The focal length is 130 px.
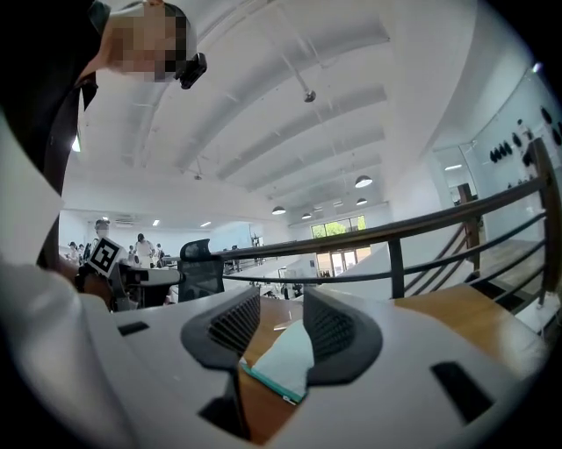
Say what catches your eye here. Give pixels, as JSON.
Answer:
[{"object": "pouch", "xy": [284, 359]}]

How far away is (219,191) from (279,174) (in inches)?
96.50

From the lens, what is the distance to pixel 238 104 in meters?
2.01

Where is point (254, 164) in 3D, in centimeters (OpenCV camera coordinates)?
(-91.7, -193.8, 428.5)

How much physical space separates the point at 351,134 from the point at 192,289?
4863mm

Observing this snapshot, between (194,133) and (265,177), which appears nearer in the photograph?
(194,133)

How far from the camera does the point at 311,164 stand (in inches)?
172.82

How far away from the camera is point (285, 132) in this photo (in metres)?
3.16

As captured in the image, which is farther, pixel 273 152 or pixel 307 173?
pixel 307 173

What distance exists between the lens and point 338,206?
5.92 m

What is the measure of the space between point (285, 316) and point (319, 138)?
4.22 meters

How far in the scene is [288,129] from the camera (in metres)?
3.09

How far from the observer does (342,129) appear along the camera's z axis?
3.07m

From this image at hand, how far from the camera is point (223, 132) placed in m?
2.72

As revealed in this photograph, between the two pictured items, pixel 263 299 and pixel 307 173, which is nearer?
pixel 263 299

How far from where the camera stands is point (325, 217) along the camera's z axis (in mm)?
6025

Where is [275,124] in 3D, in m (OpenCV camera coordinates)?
(-0.139, -2.392, 2.867)

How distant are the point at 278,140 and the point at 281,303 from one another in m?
3.78
